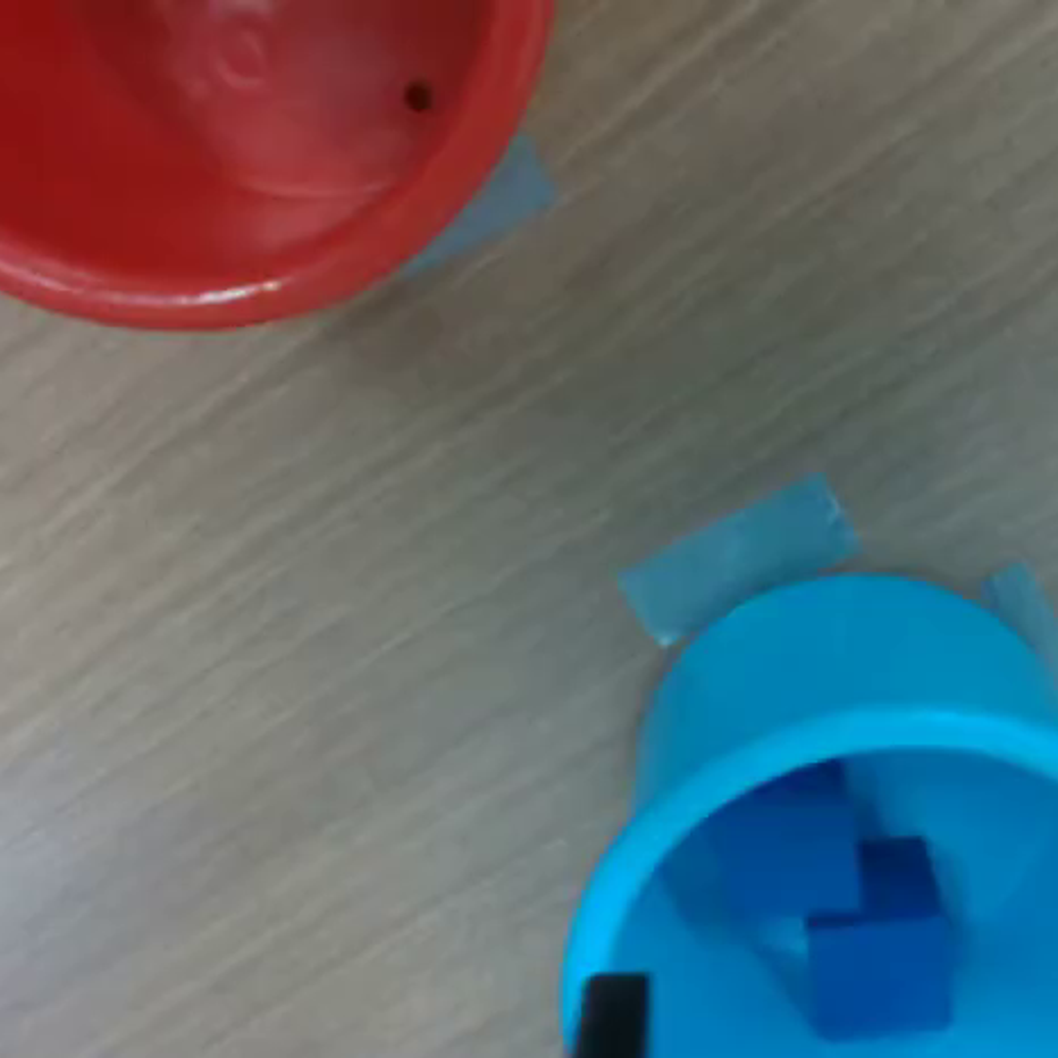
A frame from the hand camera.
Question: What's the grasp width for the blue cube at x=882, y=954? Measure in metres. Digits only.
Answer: 0.026

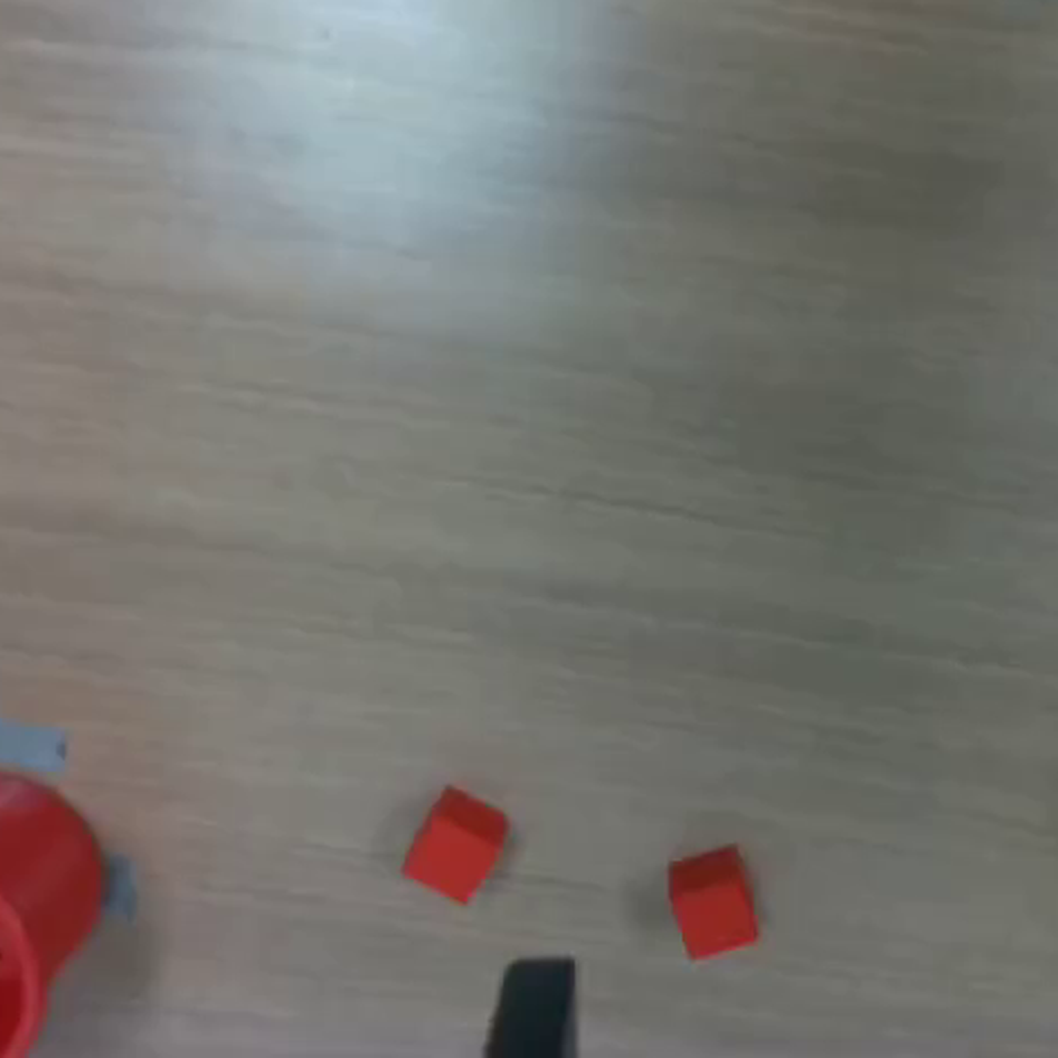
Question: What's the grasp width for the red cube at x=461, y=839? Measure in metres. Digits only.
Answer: 0.027

